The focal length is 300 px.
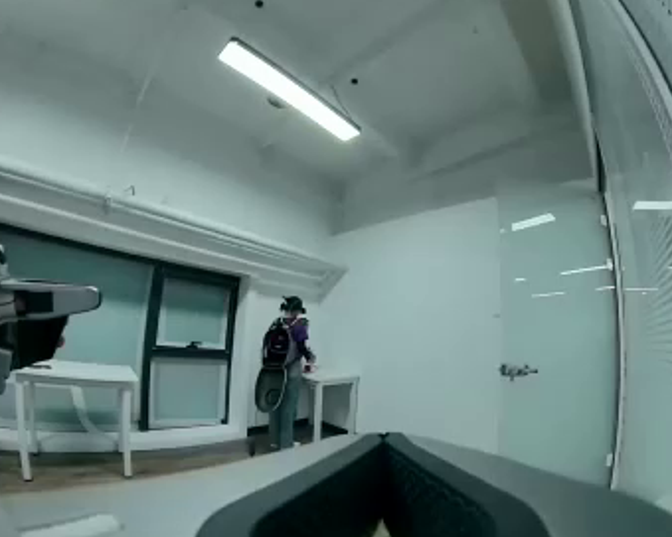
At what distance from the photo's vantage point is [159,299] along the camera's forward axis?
2.81 m

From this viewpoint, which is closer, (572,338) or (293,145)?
(572,338)

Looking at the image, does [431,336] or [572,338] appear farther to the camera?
[431,336]

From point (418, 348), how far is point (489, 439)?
1.04 meters

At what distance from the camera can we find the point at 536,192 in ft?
5.86

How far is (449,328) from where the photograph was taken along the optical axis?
2488mm

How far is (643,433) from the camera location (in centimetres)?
61.1

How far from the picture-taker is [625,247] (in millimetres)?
889

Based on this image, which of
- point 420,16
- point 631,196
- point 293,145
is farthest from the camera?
point 293,145

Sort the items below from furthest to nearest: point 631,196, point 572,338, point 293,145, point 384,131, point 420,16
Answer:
point 293,145
point 384,131
point 420,16
point 572,338
point 631,196

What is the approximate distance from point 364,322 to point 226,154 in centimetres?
233.9

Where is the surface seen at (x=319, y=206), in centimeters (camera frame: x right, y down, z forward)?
(-22.6, -80.9, 389.2)

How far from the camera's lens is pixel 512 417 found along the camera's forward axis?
148.7 centimetres

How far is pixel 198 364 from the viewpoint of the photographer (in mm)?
3014

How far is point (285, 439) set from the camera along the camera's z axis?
263.4 centimetres

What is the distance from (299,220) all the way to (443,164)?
1.80m

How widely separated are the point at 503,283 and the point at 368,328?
1.73 metres

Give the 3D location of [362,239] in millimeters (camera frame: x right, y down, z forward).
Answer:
(308, -340, 3502)

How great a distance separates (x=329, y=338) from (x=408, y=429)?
1440 millimetres

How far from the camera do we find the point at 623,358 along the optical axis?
139.6cm

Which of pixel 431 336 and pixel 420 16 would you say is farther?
pixel 431 336

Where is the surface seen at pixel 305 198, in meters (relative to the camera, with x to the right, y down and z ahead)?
(-0.393, -0.880, 3.754)

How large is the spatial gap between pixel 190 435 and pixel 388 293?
2.49m
